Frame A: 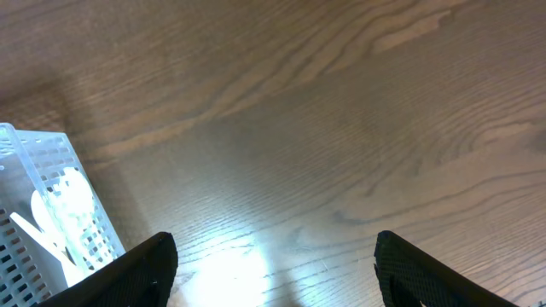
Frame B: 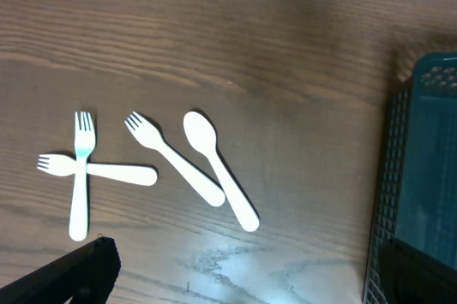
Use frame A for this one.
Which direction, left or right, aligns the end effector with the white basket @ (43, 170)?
Left, as far as I can tell.

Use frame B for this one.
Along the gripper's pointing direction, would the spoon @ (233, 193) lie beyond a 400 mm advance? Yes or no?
no

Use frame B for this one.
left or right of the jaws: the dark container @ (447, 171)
Right, no doubt.

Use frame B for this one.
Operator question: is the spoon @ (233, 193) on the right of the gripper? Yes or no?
no

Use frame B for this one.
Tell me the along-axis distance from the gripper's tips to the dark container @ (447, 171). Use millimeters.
211 mm forward.

